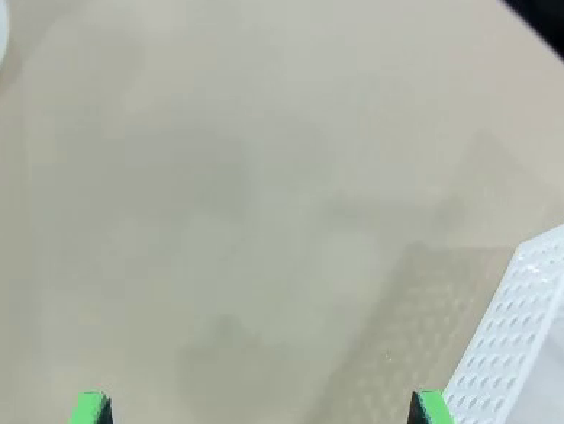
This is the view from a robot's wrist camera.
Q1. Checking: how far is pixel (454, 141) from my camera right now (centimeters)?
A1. The distance from the camera to pixel (454, 141) is 31.3 centimeters.

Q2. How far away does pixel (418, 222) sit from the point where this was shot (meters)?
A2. In camera coordinates, pixel (418, 222) has a depth of 0.293 meters.

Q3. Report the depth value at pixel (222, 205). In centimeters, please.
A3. Relative to the camera, pixel (222, 205) sits at a depth of 26.9 centimeters.

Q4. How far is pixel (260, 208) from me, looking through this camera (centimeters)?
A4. From the lens, pixel (260, 208) is about 27.3 centimeters away.

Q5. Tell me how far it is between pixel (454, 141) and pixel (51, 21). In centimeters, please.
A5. From pixel (454, 141) to pixel (51, 21) it is 24.9 centimeters.

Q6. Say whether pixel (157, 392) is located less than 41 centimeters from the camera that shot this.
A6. yes

